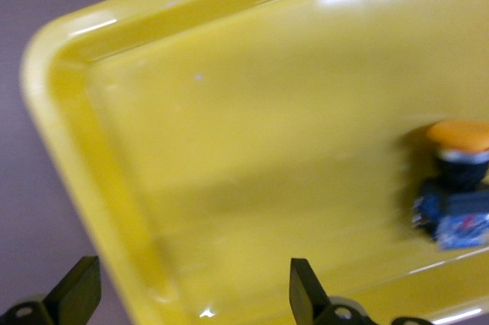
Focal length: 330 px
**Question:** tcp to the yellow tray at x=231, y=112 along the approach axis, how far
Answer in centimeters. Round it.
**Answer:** 6 cm

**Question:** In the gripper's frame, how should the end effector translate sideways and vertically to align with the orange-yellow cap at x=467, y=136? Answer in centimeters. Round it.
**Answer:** 16 cm right, then 6 cm up

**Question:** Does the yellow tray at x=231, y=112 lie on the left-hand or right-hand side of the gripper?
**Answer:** right

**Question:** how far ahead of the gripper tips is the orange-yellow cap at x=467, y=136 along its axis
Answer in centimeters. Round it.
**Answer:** 4 cm

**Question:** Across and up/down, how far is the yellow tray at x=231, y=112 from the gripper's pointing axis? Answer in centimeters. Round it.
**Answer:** 2 cm right, then 8 cm up

